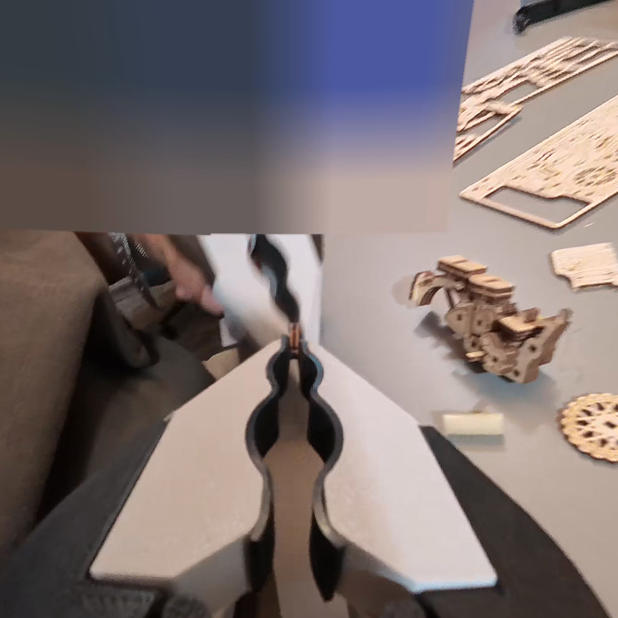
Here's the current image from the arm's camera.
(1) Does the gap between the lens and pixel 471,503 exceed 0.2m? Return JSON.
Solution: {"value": false}
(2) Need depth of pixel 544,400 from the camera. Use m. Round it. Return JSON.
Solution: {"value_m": 0.20}
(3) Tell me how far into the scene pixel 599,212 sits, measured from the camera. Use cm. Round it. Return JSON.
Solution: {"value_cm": 29}
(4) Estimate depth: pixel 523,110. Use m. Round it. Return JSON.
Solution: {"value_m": 0.43}
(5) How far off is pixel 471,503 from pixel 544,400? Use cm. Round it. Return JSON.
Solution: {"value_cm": 15}
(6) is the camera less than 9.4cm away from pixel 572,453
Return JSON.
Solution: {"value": false}
